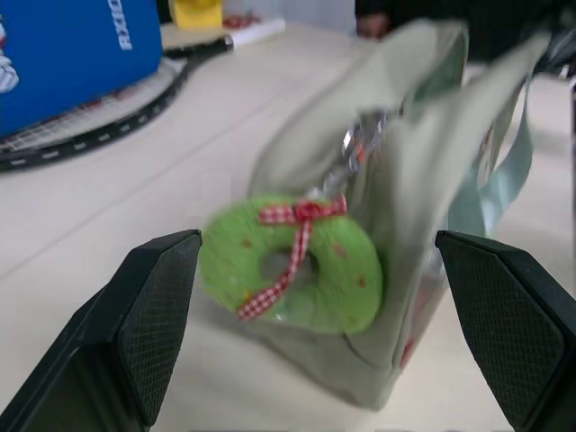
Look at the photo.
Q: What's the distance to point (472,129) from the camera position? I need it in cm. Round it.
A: 13 centimeters, roughly.
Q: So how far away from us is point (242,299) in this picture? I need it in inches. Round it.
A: The camera is 6 inches from point (242,299).
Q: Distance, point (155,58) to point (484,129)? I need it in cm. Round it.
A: The distance is about 50 centimeters.
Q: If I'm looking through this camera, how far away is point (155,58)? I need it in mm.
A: About 510 millimeters from the camera.
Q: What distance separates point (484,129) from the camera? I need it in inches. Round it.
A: Its depth is about 5 inches.
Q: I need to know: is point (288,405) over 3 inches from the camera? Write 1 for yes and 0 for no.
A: 1
